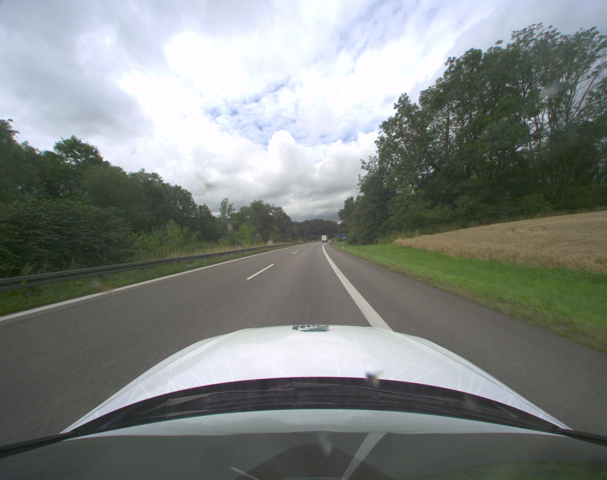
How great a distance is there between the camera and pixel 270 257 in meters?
20.3

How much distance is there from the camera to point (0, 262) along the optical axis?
22.6 feet

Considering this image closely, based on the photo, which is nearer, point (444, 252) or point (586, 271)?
point (586, 271)

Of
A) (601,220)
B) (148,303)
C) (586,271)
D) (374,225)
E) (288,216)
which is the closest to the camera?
(148,303)

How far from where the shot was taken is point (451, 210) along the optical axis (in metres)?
34.0

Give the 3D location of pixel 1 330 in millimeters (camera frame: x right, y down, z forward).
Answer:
(-5558, 1639, 4122)

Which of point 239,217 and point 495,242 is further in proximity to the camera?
point 239,217

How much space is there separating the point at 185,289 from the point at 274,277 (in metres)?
3.29

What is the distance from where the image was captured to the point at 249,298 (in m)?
6.01

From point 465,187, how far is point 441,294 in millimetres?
29282

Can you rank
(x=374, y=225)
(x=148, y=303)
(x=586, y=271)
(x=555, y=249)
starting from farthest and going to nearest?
(x=374, y=225) → (x=555, y=249) → (x=586, y=271) → (x=148, y=303)

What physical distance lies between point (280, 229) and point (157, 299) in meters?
67.0

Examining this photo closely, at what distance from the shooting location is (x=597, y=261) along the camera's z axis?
7.11 meters

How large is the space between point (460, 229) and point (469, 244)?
12809 millimetres

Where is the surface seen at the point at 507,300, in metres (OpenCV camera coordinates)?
(4.51, 1.37, 5.13)

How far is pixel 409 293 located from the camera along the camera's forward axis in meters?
6.35

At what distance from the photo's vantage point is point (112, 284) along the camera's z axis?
7893 millimetres

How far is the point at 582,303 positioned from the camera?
451 centimetres

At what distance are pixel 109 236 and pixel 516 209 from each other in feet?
132

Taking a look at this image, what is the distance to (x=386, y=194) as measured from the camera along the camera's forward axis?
36913mm

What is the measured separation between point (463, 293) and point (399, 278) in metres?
2.62

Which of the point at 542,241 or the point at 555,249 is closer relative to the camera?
the point at 555,249

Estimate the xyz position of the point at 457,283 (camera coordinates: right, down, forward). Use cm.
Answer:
(452, 133, 685)
